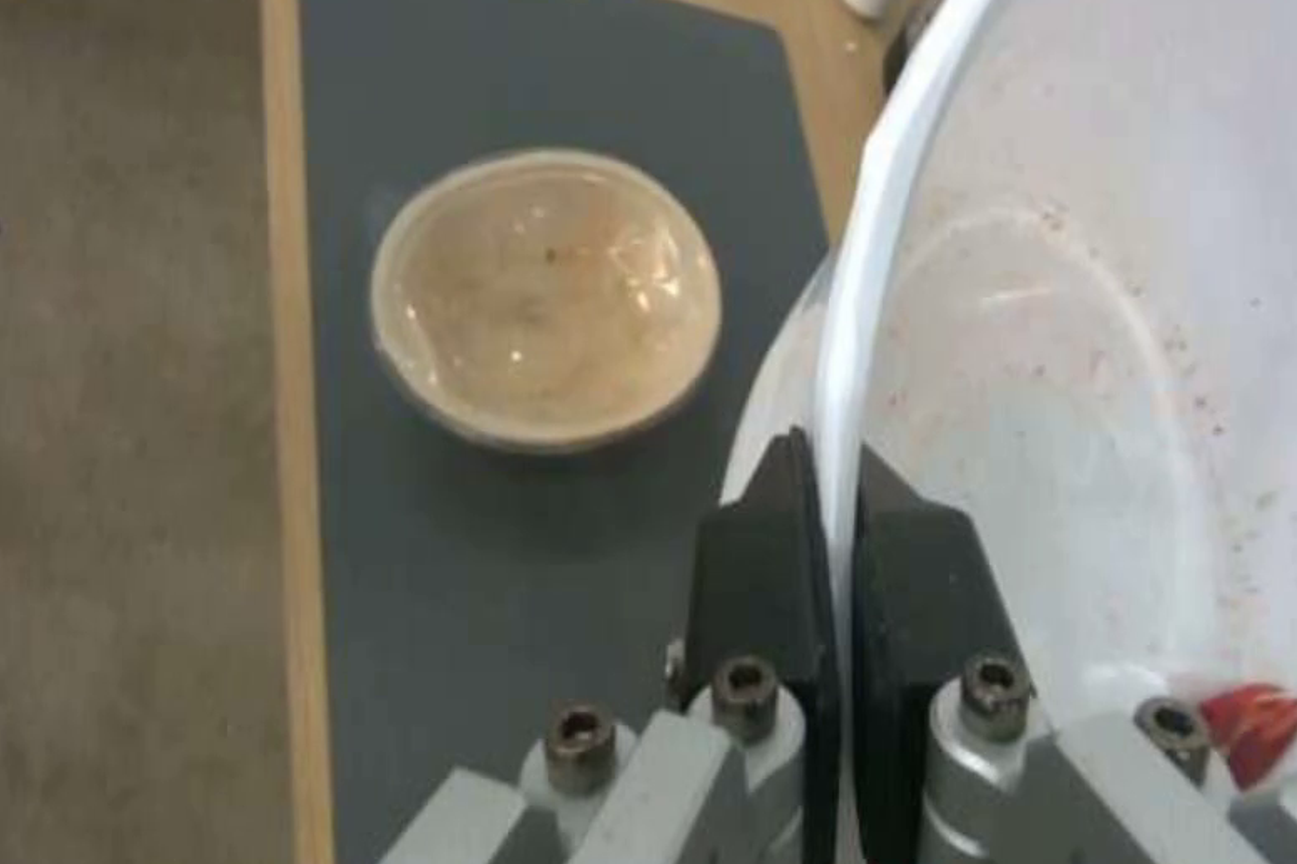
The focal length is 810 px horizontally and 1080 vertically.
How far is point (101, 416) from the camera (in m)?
1.124
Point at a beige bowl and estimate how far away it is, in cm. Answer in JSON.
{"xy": [545, 286], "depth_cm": 53.2}
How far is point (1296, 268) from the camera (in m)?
0.204
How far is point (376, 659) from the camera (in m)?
0.438
